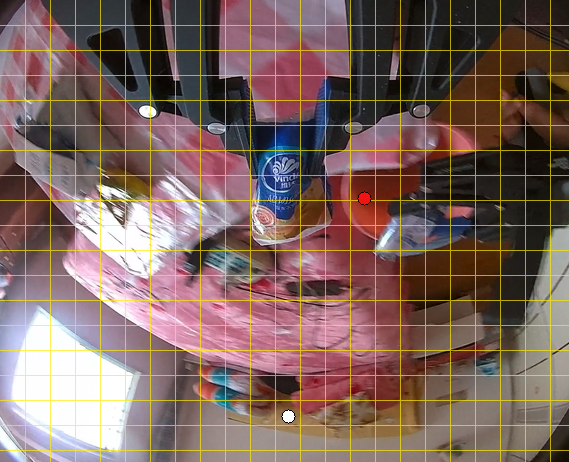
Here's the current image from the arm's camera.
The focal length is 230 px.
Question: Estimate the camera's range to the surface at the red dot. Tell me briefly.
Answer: It's roughly 332 mm from the lens.

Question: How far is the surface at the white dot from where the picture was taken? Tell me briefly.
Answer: Roughly 1559 mm from the viewpoint.

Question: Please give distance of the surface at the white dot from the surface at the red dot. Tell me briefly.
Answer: Just about 2128 mm.

